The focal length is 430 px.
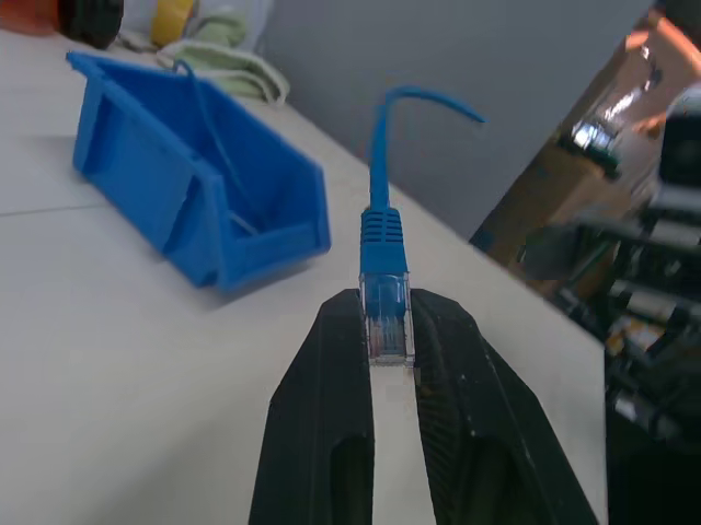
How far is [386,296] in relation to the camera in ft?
0.309

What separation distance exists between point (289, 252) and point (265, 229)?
62 millimetres

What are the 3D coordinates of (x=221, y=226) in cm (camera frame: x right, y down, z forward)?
(-7.0, -2.1, 23.6)

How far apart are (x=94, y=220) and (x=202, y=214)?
0.284 ft

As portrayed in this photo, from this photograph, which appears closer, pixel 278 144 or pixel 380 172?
pixel 380 172

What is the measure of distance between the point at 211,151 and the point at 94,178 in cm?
10.1

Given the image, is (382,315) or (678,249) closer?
(382,315)

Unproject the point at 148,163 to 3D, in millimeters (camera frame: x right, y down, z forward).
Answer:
(-119, -60, 254)

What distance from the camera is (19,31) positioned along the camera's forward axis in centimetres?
43.8

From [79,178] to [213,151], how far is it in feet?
0.344

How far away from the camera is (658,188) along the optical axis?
8.01 inches

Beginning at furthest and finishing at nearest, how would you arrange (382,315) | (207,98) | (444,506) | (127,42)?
(127,42) > (207,98) > (382,315) > (444,506)

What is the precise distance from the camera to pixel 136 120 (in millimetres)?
243

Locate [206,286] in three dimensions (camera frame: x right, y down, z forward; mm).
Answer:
(-93, 14, 279)

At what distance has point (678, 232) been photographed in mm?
195

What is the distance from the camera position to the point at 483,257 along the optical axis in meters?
0.624

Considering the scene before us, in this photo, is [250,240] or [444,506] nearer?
[444,506]

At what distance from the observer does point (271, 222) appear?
34.6 centimetres

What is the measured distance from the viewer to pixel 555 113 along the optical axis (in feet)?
2.469

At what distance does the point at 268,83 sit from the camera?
2.276 feet

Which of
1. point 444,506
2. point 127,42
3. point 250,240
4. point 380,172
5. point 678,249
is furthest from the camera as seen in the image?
point 127,42

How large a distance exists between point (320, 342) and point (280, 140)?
283 mm
